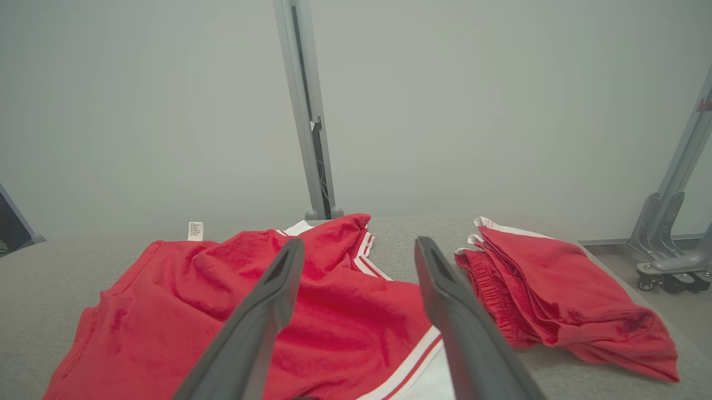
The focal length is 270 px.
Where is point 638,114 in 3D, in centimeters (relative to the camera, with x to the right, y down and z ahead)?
(71.0, -27.0, 65.5)

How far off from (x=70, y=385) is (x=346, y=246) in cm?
29.0

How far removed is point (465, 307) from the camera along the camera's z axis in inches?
2.85

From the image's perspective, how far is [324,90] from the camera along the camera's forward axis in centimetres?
66.6

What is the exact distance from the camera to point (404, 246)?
38.7cm

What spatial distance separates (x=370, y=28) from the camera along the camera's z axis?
602 mm

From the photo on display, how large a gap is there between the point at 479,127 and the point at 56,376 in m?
0.838

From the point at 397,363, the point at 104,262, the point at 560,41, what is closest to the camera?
the point at 397,363

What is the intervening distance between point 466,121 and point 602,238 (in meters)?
0.594

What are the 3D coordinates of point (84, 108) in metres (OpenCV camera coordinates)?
(-0.700, -0.295, 0.678)

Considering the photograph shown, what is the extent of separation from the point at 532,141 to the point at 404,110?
344mm

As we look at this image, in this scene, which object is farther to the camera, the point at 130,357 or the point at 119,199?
the point at 119,199

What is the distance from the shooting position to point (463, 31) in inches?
23.49

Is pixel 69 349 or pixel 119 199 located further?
pixel 119 199

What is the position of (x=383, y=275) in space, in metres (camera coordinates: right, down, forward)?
(0.031, 0.061, 0.313)

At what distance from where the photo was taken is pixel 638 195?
75.9 centimetres

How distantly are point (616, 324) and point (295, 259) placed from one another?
0.266 m

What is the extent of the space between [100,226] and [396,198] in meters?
0.940

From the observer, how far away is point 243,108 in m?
0.678

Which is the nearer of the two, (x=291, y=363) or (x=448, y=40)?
(x=291, y=363)

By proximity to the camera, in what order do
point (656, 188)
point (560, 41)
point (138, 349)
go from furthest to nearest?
point (656, 188), point (560, 41), point (138, 349)

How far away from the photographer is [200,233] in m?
0.425

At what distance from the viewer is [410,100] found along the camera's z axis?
0.669 m
